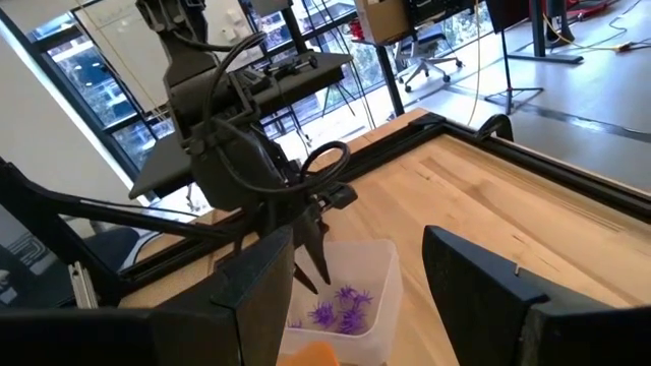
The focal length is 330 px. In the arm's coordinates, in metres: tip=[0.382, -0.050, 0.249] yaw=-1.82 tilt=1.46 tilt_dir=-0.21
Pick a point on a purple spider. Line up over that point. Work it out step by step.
Purple spider: pixel (323, 318)
Spot straight below the gripper: below the picture
Offset right in the picture ~ -0.120 m
Offset up in the picture ~ 0.197 m
Picture right, in the arm's axes = (cos(yaw), sin(yaw)) = (cos(-1.82), sin(-1.82)) = (-0.247, -0.969)
Picture up, in the arm's axes = (-sin(yaw), cos(yaw)) = (0.969, -0.247)
Move = offset right * picture right + offset up * picture up = -0.120 * (-0.247, -0.969) + 0.197 * (0.969, -0.247) = (0.221, 0.068) m
New position = tip + move = (0.382, -0.050) + (0.221, 0.068) = (0.603, 0.018) m
Distance to move = sqrt(0.221**2 + 0.068**2) = 0.231 m
Lined up before the move (within 0.02 m)? 0.231 >= 0.02, so no
